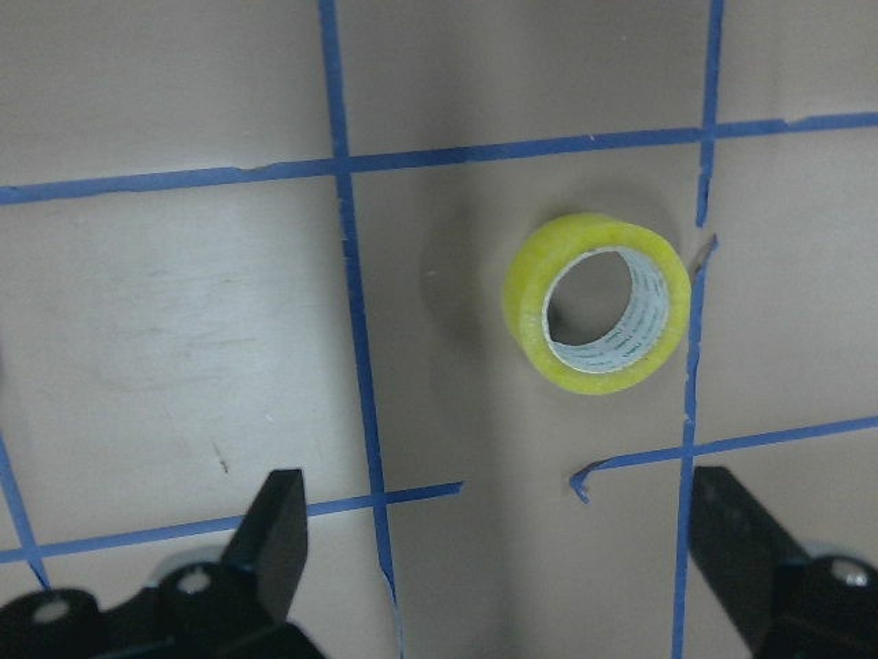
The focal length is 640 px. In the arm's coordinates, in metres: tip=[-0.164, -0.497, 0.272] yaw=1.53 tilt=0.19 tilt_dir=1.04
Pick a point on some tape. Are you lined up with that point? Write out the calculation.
Tape: pixel (608, 364)
Going straight down, the gripper lands at: (408, 268)
Gap right in the picture ≈ 0.125 m
Gap up in the picture ≈ -0.062 m
Picture right, in the arm's axes = (cos(yaw), sin(yaw)) = (cos(1.53), sin(1.53)) = (0.041, 0.999)
Picture up, in the arm's axes = (-sin(yaw), cos(yaw)) = (-0.999, 0.041)
Move = gap right × picture right + gap up × picture up = 0.125 × (0.041, 0.999) + (-0.062) × (-0.999, 0.041) = (0.067, 0.122) m
New position = tip + move = (-0.164, -0.497) + (0.067, 0.122) = (-0.097, -0.375) m
Distance to move = √(0.067² + 0.122²) = 0.139 m
Lined up (within 0.02 m)? 0.139 ≥ 0.02, so no
